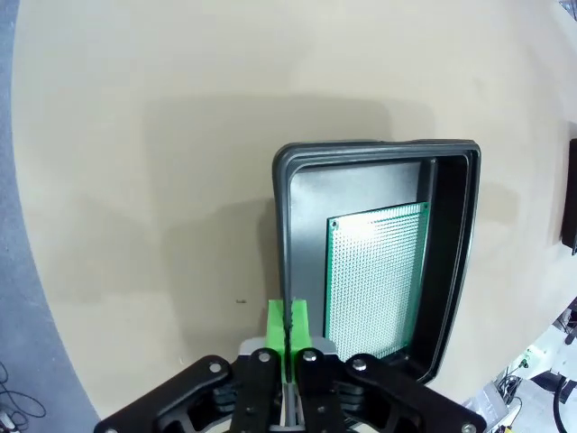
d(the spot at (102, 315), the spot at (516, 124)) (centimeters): 38.3
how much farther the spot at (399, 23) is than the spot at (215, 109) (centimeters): 3.0
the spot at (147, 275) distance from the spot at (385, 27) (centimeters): 21.0
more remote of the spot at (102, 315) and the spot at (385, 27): spot at (385, 27)
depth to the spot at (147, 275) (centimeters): 16.0
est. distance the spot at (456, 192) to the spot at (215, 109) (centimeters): 13.6
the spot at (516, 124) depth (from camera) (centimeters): 26.4
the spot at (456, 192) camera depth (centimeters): 16.2
